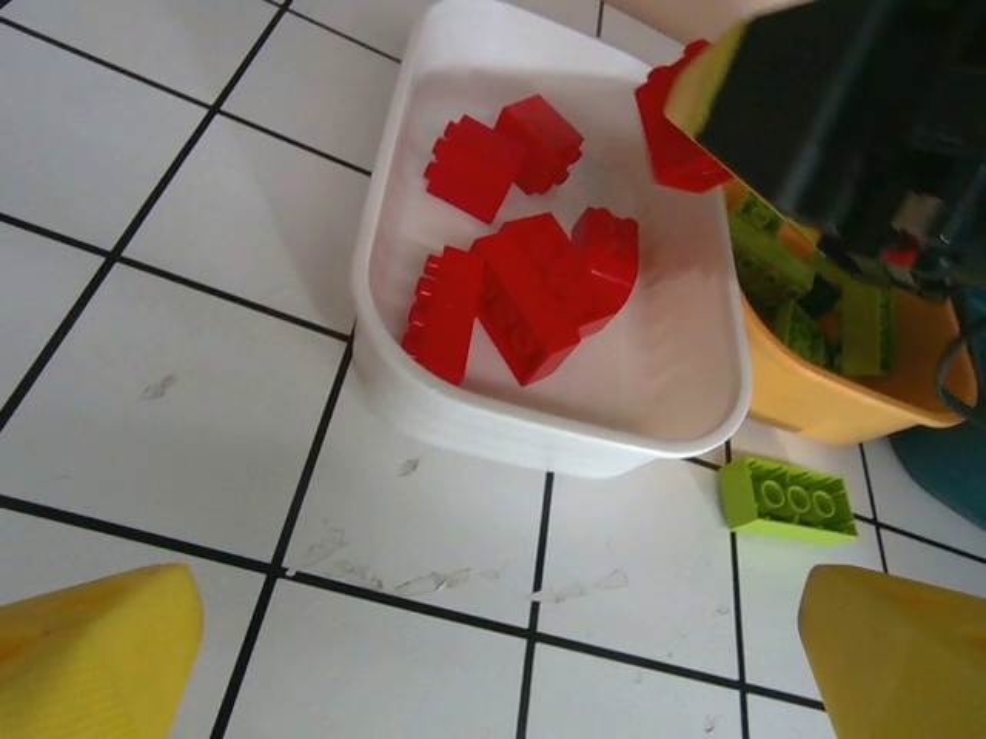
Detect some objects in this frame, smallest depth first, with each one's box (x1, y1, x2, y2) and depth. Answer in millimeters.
green toy brick: [719, 456, 858, 545], 285 mm
white plastic bin: [353, 0, 752, 477], 288 mm
orange plastic bin: [744, 289, 975, 445], 291 mm
teal container: [890, 289, 986, 530], 343 mm
green toy brick: [773, 300, 830, 368], 351 mm
green toy brick: [838, 280, 895, 377], 352 mm
green toy brick: [729, 196, 815, 316], 355 mm

